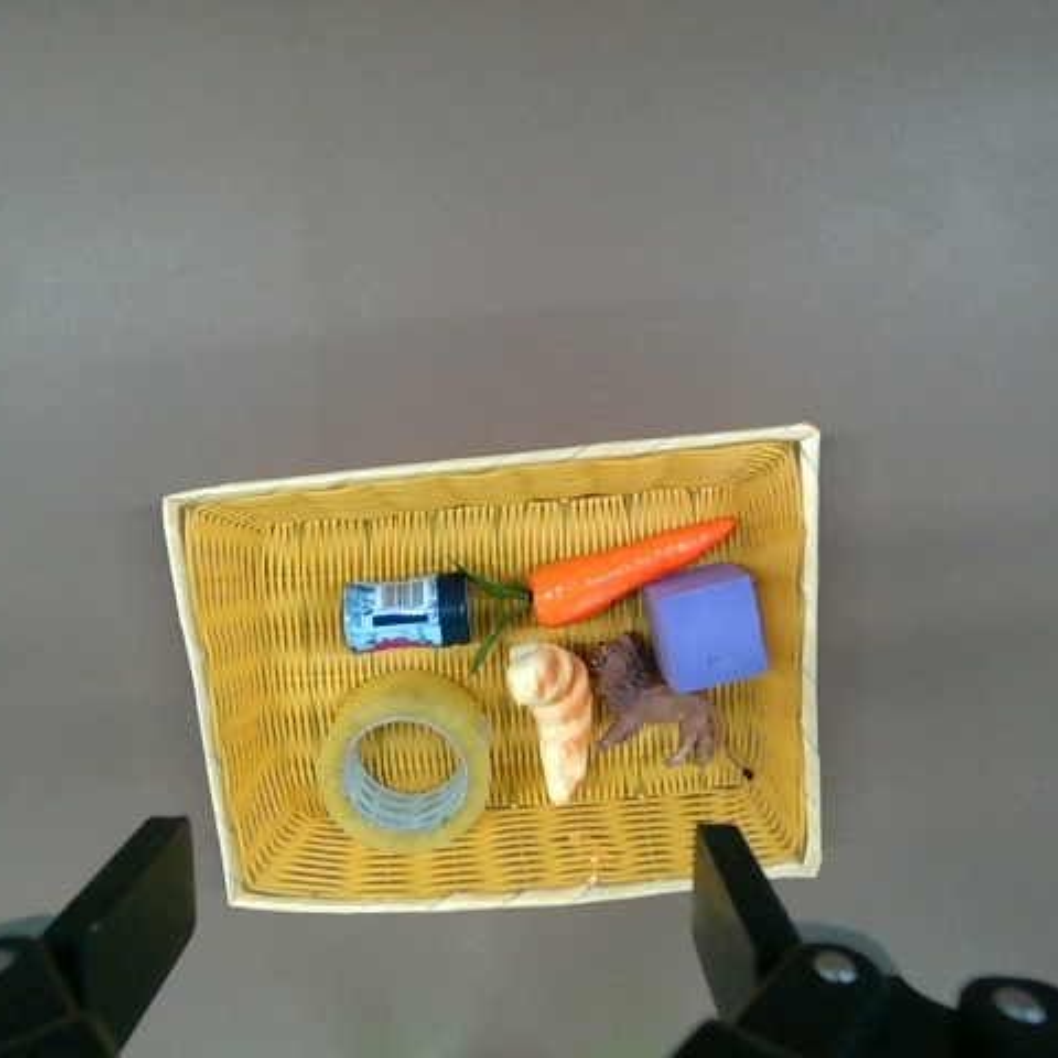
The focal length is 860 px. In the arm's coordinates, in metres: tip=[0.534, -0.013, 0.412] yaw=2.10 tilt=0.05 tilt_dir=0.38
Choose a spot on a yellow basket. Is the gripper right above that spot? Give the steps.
Yellow basket: at (265, 552)
Spot straight below the gripper: (489, 524)
Error right in the image ≈ -0.149 m
Error up in the image ≈ -0.016 m
Image right, in the arm's axes = (cos(yaw), sin(yaw)) = (cos(2.10), sin(2.10)) = (-0.505, 0.863)
Image up, in the arm's axes = (-sin(yaw), cos(yaw)) = (-0.863, -0.505)
Move = error right · image right + error up · image up = -0.149 · (-0.505, 0.863) + (-0.016) · (-0.863, -0.505) = (0.089, -0.121) m
New position = tip + move = (0.534, -0.013) + (0.089, -0.121) = (0.623, -0.134) m
Length of the move = √(0.089² + (-0.121)²) = 0.150 m
Lined up (within 0.02 m)? 0.150 ≥ 0.02, so no
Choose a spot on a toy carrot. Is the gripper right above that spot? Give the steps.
Toy carrot: at (569, 589)
Spot straight below the gripper: (489, 524)
Error right in the image ≈ 0.050 m
Error up in the image ≈ -0.037 m
Image right, in the arm's axes = (cos(yaw), sin(yaw)) = (cos(2.10), sin(2.10)) = (-0.505, 0.863)
Image up, in the arm's axes = (-sin(yaw), cos(yaw)) = (-0.863, -0.505)
Move = error right · image right + error up · image up = 0.050 · (-0.505, 0.863) + (-0.037) · (-0.863, -0.505) = (0.007, 0.062) m
New position = tip + move = (0.534, -0.013) + (0.007, 0.062) = (0.541, 0.049) m
Length of the move = √(0.007² + 0.062²) = 0.062 m
Lined up (within 0.02 m)? 0.062 ≥ 0.02, so no
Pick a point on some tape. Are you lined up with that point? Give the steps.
Tape: at (397, 821)
Spot straight below the gripper: (489, 524)
Error right in the image ≈ -0.064 m
Error up in the image ≈ -0.192 m
Image right, in the arm's axes = (cos(yaw), sin(yaw)) = (cos(2.10), sin(2.10)) = (-0.505, 0.863)
Image up, in the arm's axes = (-sin(yaw), cos(yaw)) = (-0.863, -0.505)
Move = error right · image right + error up · image up = -0.064 · (-0.505, 0.863) + (-0.192) · (-0.863, -0.505) = (0.198, 0.042) m
New position = tip + move = (0.534, -0.013) + (0.198, 0.042) = (0.732, 0.029) m
Length of the move = √(0.198² + 0.042²) = 0.202 m
Lined up (within 0.02 m)? 0.202 ≥ 0.02, so no
